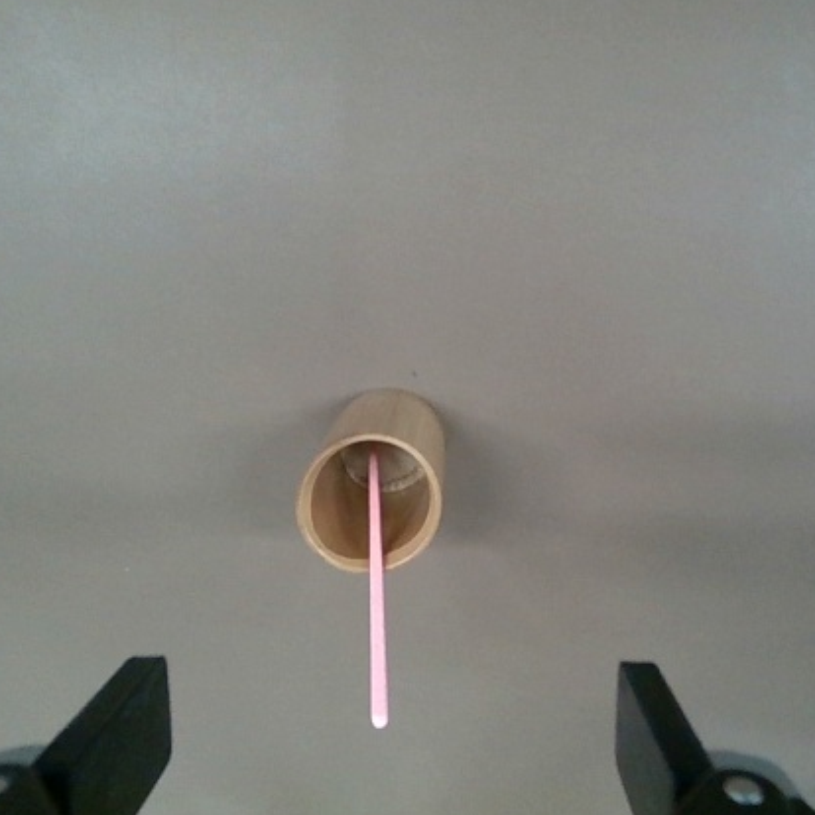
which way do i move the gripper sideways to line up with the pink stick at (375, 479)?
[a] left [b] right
[a] left
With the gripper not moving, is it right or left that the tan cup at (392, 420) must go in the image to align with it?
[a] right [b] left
[a] right
